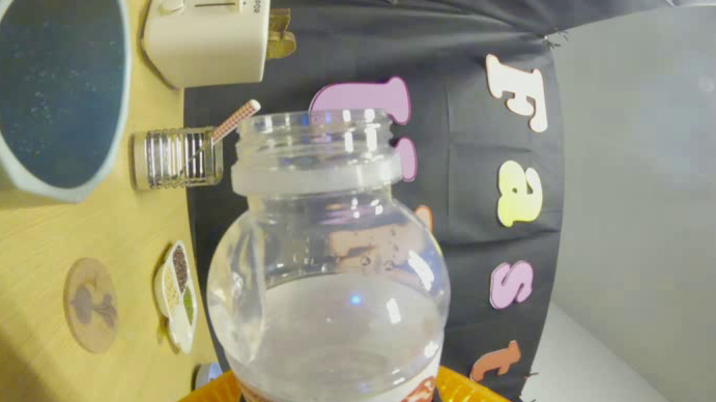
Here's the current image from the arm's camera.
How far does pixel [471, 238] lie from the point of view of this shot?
103.3 cm
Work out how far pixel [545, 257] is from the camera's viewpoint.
124.2 cm
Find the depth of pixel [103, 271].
19.9 cm
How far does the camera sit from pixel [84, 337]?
14.6 cm
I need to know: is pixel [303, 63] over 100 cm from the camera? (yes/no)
No
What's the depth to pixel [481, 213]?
105.0 cm
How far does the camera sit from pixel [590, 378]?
115.5 cm
